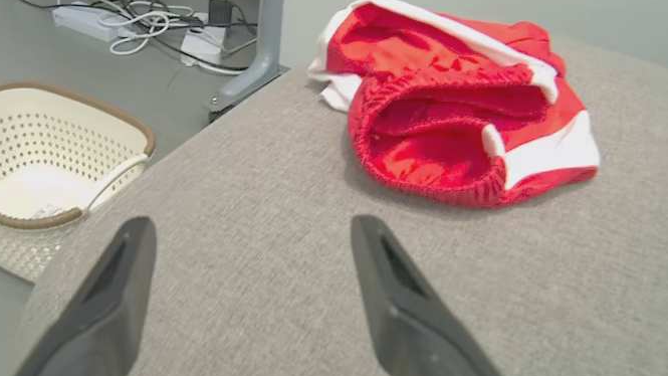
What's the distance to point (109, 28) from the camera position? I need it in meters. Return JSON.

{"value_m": 1.099}

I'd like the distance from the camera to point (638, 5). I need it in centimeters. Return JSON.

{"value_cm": 67.7}

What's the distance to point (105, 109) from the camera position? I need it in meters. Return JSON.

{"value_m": 0.643}

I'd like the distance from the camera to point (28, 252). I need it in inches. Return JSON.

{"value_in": 19.9}

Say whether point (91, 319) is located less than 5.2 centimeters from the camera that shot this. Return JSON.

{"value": false}

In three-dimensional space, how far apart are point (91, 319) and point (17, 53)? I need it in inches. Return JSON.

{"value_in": 46.8}

